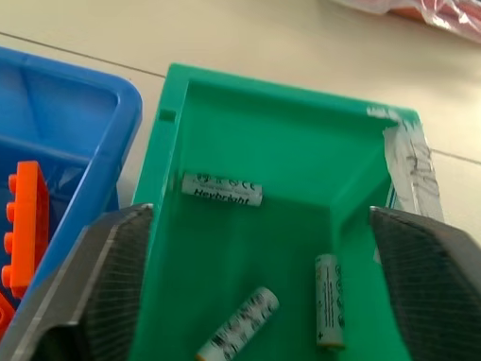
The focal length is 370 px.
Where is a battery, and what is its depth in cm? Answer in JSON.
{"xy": [237, 332], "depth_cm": 17.6}
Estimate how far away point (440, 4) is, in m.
0.314
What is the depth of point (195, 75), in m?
0.171
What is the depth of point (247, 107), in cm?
17.5
